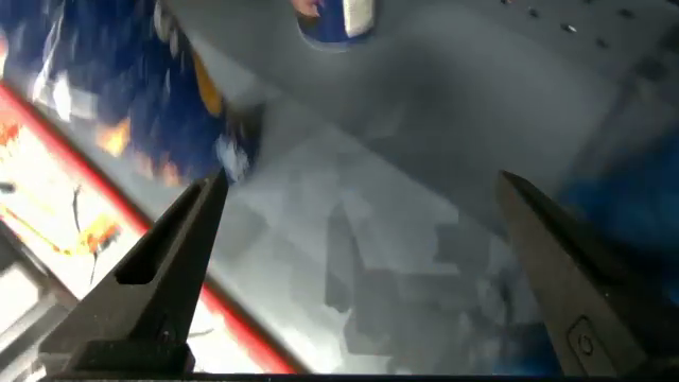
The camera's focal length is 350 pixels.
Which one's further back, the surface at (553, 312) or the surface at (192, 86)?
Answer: The more distant is the surface at (192, 86).
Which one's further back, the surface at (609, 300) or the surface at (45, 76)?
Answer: The more distant is the surface at (45, 76).
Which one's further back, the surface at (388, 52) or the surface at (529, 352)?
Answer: The more distant is the surface at (388, 52).
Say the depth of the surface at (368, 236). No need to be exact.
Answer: Approximately 9 inches.
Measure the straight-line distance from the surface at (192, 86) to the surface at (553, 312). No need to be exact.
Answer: They're about 7 inches apart.
